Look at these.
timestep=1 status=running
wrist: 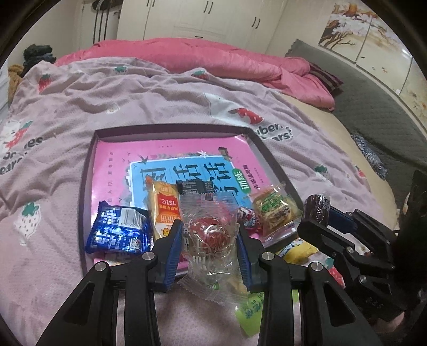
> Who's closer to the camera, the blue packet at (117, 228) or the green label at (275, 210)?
the blue packet
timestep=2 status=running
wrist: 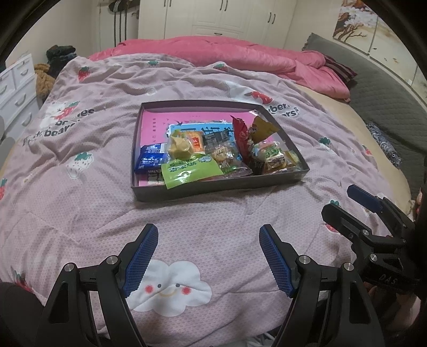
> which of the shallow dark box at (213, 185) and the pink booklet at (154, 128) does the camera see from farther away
the pink booklet
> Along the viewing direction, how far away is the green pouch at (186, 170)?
20.8 cm
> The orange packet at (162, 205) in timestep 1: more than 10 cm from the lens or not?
yes
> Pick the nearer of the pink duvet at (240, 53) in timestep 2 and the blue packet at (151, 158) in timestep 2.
the blue packet
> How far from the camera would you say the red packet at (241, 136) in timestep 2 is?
21.2 cm
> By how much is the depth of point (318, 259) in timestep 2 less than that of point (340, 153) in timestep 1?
24.3 cm
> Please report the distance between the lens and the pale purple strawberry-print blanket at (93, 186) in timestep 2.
20.2 cm
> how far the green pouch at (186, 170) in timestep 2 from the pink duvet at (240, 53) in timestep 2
77.4 cm
